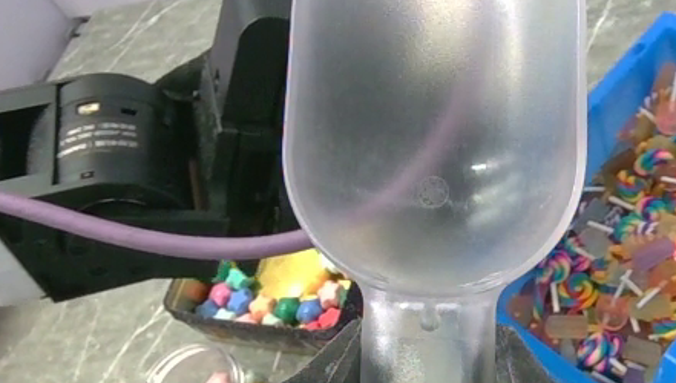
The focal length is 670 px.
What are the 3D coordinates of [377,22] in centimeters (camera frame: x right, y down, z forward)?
(0.8, -3.1, 12.6)

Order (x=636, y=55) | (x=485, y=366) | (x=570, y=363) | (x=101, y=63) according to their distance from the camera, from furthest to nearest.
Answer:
1. (x=101, y=63)
2. (x=636, y=55)
3. (x=570, y=363)
4. (x=485, y=366)

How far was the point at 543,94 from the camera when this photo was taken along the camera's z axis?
123 mm

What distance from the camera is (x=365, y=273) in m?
0.122

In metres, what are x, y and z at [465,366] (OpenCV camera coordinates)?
(0.023, 0.032, 0.117)

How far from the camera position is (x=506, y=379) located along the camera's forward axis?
0.335 ft

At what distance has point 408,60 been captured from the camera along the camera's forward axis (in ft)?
0.406

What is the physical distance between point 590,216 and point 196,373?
13.98 inches

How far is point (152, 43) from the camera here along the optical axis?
935 mm

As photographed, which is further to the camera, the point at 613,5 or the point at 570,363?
the point at 613,5

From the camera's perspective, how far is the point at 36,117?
28.0cm

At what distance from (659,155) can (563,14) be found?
1.096 ft

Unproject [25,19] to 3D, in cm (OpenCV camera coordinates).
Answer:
(-43.3, -24.0, 105.6)

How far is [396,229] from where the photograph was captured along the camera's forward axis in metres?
0.122

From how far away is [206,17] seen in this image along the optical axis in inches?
35.98

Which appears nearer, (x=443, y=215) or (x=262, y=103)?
(x=443, y=215)

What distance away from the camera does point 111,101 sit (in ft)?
0.910

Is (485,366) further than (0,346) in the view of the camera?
No

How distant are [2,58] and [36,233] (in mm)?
868

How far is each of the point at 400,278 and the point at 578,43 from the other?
58 mm

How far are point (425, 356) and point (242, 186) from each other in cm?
16.2

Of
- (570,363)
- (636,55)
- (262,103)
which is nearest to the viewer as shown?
(262,103)

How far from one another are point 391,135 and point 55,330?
0.656 m
